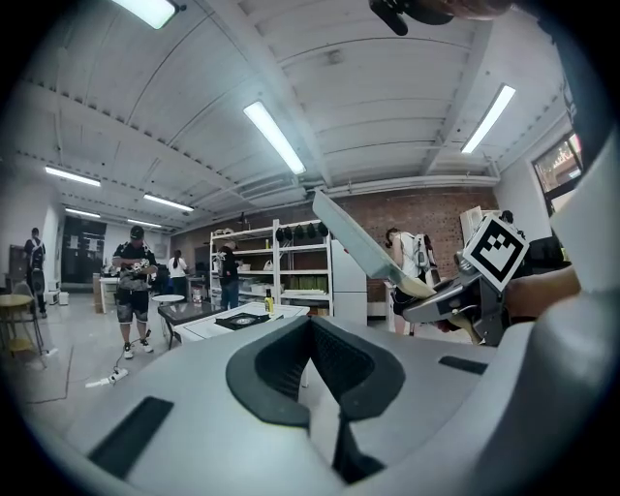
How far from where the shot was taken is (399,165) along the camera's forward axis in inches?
91.99

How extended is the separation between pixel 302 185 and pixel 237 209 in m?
2.246

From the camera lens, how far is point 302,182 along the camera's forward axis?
110.30 inches

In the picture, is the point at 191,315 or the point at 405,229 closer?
the point at 191,315

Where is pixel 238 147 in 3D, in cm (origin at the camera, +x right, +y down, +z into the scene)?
(-107.8, -152.5, 187.7)

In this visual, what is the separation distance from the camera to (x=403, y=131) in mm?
1545

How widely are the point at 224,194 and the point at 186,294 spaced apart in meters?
3.231

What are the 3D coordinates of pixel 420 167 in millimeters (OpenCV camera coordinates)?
(2251, -1590, 2288)

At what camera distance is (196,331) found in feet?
2.074

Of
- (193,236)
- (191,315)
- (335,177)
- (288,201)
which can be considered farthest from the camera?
(193,236)

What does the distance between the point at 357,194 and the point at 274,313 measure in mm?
2583

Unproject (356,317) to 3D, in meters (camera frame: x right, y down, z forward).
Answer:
(0.757, 1.140, 2.137)

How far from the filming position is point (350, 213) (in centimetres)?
292.1

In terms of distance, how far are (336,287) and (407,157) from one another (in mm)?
2633

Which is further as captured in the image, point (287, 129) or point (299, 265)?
point (299, 265)

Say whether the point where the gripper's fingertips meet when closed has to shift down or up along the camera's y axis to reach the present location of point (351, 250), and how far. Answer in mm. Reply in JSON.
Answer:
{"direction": "up", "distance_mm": 47}

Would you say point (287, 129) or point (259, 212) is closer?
point (287, 129)

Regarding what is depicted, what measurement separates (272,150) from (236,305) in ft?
8.879

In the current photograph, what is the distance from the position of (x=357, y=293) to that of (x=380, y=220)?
1525mm

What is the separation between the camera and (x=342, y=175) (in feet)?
9.206

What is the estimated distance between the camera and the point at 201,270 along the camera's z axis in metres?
3.959

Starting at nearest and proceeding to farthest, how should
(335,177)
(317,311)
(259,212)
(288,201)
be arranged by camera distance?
(317,311), (335,177), (288,201), (259,212)

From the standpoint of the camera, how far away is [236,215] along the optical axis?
3939 millimetres

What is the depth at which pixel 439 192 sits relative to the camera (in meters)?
2.314

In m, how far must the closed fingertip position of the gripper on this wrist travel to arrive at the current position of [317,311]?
2.676

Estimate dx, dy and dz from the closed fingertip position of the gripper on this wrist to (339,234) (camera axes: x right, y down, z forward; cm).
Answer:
(4.0, -7.1, 11.5)

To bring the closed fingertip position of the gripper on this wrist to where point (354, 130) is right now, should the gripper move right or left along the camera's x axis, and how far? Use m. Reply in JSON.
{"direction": "right", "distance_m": 0.622}
